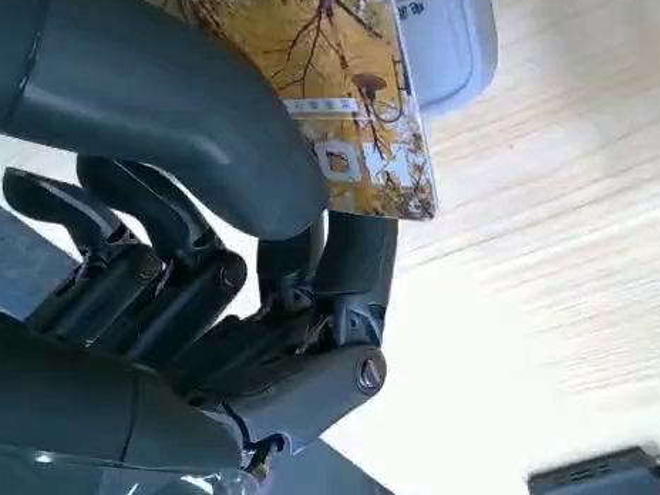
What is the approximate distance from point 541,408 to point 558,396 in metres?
0.014

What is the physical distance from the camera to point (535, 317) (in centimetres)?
24.7

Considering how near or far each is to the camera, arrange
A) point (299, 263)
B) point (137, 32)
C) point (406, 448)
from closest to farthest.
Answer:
point (137, 32) < point (299, 263) < point (406, 448)

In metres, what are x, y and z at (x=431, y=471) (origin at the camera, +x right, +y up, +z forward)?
(0.060, -0.132, 0.364)

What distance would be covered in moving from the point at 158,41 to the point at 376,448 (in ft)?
0.973

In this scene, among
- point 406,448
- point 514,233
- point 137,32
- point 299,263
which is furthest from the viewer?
point 406,448

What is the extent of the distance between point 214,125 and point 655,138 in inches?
5.62

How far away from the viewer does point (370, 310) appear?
137mm

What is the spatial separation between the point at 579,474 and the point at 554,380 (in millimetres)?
103

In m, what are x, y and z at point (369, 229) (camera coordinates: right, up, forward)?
(0.009, 0.004, 0.135)

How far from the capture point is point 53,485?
81 millimetres

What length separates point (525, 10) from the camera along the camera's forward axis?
147 millimetres

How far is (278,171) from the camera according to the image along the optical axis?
0.100 metres

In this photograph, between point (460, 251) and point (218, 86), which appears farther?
point (460, 251)

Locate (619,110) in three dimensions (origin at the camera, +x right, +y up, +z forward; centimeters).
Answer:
(8.0, 3.8, 17.0)

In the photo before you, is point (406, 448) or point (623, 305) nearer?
point (623, 305)

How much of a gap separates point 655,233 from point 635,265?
0.017 metres

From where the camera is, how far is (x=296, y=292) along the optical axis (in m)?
0.138

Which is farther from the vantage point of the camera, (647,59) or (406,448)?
(406,448)

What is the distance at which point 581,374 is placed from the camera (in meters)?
0.283

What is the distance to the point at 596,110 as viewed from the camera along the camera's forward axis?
0.557ft

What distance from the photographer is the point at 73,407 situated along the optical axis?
8.3cm

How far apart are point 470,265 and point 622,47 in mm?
90
